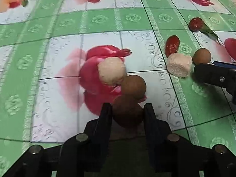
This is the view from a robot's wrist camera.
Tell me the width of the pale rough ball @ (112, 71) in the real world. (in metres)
0.025 m
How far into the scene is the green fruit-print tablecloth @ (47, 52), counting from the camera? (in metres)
0.176 m
